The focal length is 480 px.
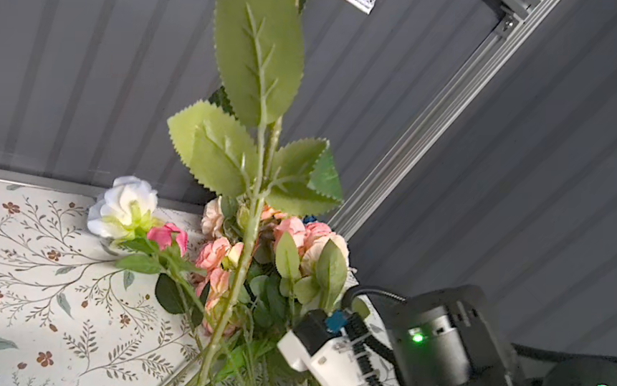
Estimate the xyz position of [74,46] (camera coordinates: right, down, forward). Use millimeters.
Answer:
(-266, -155, 534)

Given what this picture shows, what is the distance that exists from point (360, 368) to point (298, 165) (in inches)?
9.74

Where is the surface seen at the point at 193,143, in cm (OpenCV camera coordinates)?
(-4.9, -1.9, 20.2)

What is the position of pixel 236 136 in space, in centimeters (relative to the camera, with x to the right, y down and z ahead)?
(-3.1, -2.1, 20.5)

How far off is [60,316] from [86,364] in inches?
2.25

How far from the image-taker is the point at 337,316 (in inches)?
16.50

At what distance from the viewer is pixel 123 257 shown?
0.55m

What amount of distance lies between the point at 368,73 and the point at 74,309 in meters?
0.55

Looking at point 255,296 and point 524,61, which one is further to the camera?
point 524,61

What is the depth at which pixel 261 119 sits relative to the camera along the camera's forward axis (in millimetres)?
206

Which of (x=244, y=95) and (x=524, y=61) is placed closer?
(x=244, y=95)

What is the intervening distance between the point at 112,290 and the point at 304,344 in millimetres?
247

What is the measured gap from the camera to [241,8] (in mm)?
202

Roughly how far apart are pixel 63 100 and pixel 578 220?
71.6cm

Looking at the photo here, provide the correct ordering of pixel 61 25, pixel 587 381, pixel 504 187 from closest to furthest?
1. pixel 587 381
2. pixel 61 25
3. pixel 504 187

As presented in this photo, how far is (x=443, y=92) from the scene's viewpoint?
0.93 m

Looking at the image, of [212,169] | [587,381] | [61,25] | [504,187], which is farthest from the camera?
[504,187]

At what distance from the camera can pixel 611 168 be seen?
2.528 feet

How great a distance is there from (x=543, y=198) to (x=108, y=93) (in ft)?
2.10

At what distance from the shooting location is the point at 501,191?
85.8cm

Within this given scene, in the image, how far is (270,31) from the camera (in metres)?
0.20

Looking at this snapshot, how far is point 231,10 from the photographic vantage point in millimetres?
202

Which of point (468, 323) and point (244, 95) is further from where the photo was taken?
point (468, 323)
